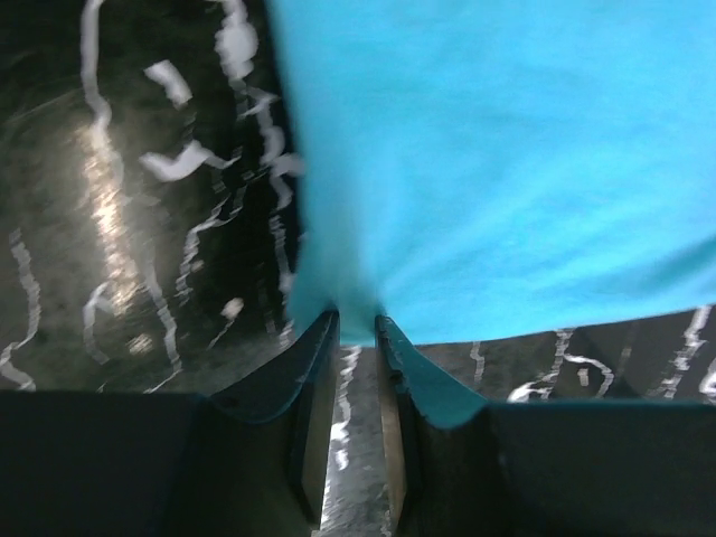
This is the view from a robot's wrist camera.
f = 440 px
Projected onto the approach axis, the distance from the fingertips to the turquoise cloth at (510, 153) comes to 3.9 centimetres.
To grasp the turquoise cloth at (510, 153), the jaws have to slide right.
